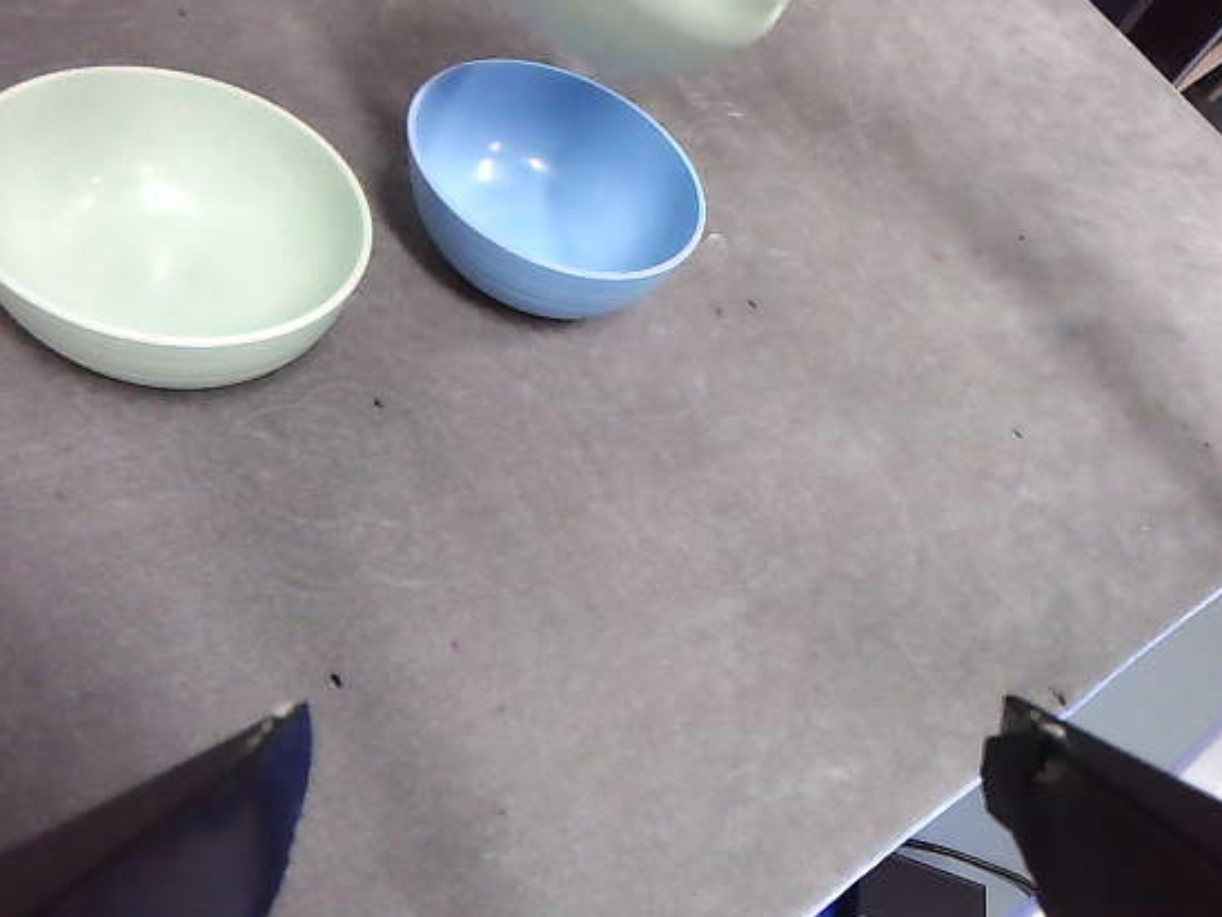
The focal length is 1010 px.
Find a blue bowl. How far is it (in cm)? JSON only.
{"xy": [553, 185], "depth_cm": 50.0}
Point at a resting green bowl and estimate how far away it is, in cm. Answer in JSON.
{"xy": [159, 219], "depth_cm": 40.2}
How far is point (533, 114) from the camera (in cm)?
49.0
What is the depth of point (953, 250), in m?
0.635
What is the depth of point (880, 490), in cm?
49.3
